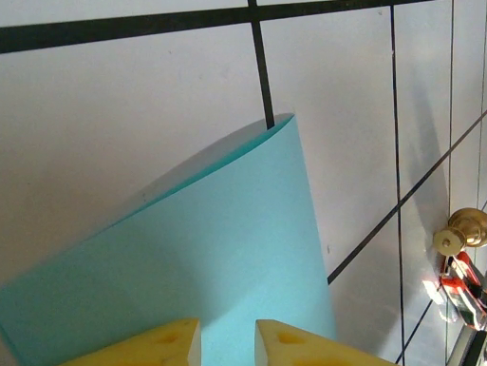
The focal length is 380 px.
Prompt: In the gripper frame, what's the up/down move from the current aim to the paper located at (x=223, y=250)?
Response: Moving 1.4 cm up aligns it.

Prompt: Along the approach direction, how far must the gripper still advance to reach the paper?
Response: Close to 1.8 cm.

